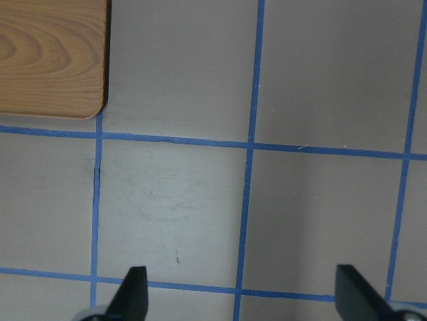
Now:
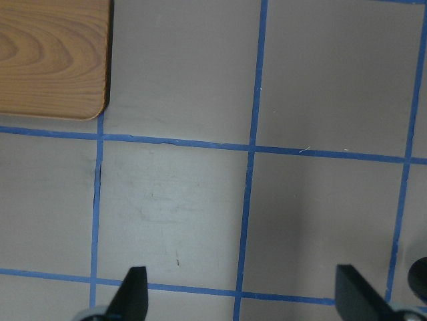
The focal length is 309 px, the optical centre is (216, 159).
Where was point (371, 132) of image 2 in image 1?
[370, 129]
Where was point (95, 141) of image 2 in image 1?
[93, 140]
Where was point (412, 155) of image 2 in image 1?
[411, 151]
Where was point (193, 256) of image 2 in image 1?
[192, 254]
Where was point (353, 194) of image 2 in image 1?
[353, 190]
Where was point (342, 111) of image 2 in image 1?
[341, 107]
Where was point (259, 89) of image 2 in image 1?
[258, 86]
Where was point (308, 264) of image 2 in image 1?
[308, 261]
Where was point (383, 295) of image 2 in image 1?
[383, 293]
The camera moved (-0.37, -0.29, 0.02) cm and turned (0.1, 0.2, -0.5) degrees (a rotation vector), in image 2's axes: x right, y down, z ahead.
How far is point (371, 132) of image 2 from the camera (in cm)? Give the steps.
Match in image 1: (370, 129)
Lens distortion: small
Without the rotation = (370, 129) rotated by (-0.1, -0.2, 0.5) degrees = (369, 131)
Shift in x = 369 - 371 = -2 px, too small to triangulate
Estimated depth ≈ 47.6 cm
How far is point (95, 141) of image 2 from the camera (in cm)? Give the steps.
Match in image 1: (93, 140)
Lens distortion: small
Without the rotation = (93, 140) rotated by (-0.1, -0.2, 0.5) degrees = (92, 139)
Shift in x = 92 - 95 = -3 px, too small to triangulate
Estimated depth ≈ 49.3 cm
